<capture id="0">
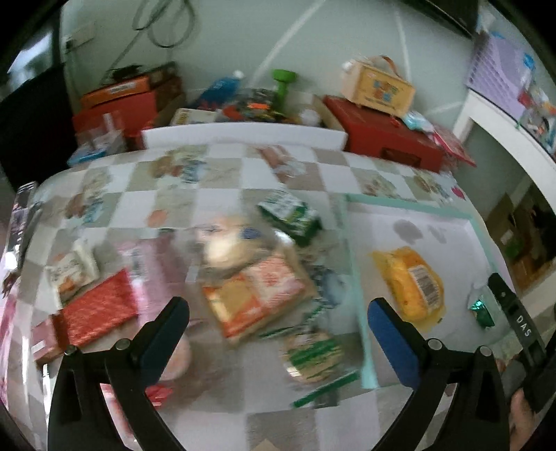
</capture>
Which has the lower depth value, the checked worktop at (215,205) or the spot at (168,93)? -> the checked worktop at (215,205)
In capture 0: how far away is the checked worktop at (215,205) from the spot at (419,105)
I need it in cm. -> around 81.8cm
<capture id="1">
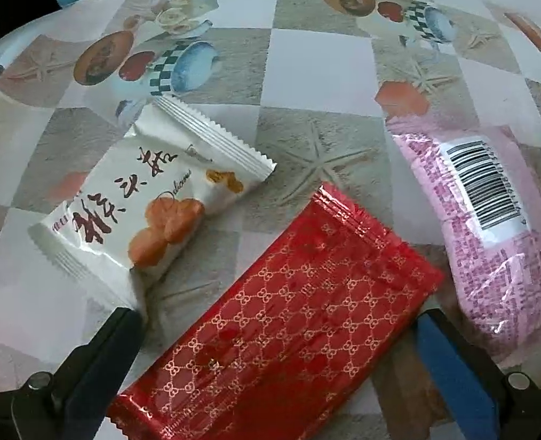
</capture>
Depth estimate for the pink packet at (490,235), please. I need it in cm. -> around 8.9cm
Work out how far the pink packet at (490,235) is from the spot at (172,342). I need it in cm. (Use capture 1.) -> around 11.6cm
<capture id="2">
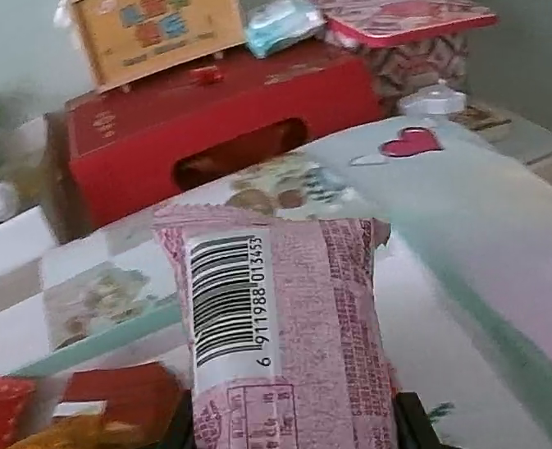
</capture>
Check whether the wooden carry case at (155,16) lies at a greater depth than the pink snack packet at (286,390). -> yep
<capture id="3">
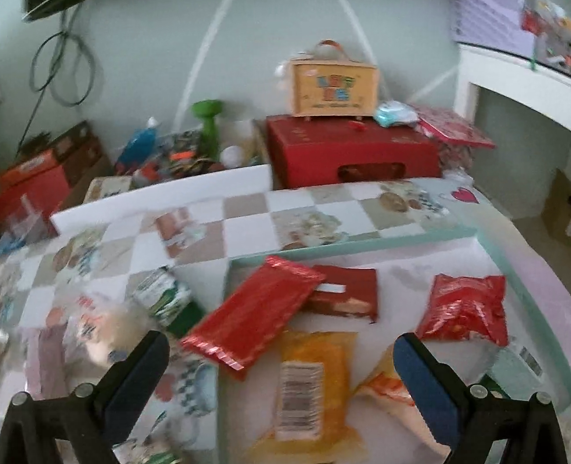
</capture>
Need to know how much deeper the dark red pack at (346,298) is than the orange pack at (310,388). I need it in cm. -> around 7.8cm
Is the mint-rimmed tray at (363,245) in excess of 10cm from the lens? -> yep
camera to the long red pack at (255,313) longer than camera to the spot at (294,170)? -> nope
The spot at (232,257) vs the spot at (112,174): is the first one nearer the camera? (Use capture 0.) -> yep
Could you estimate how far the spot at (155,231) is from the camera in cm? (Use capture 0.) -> around 23.1cm
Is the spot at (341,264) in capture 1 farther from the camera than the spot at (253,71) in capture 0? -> nope
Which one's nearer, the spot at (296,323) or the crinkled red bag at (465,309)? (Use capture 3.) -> the crinkled red bag at (465,309)
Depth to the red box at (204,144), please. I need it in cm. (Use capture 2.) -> around 50.2cm
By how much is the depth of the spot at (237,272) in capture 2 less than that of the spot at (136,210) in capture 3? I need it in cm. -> 27.2cm
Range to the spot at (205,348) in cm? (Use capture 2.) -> around 10.2cm
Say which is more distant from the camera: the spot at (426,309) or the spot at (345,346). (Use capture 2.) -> the spot at (426,309)
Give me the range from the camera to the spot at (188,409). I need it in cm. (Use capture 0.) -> around 12.9cm
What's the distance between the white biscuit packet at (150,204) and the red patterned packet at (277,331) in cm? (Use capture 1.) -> around 6.3cm
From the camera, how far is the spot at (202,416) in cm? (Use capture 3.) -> around 16.3cm
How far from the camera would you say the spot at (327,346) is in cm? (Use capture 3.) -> around 16.5cm
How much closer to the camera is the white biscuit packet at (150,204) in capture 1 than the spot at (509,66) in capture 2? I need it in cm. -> 82.1cm
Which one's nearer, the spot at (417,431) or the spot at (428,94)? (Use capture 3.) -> the spot at (417,431)
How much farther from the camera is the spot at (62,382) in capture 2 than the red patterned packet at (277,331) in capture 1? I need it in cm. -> 17.4cm
